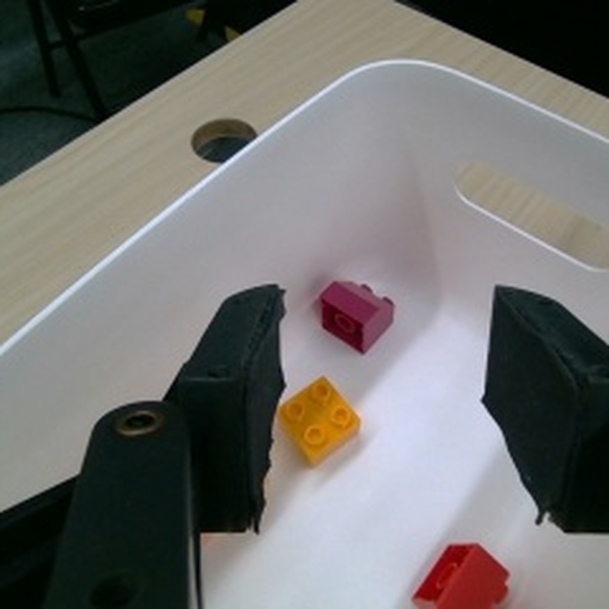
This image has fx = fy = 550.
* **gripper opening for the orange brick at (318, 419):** 0.033 meters
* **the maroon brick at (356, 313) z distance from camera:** 0.296 meters
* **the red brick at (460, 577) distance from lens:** 0.228 meters
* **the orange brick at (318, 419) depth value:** 0.276 meters
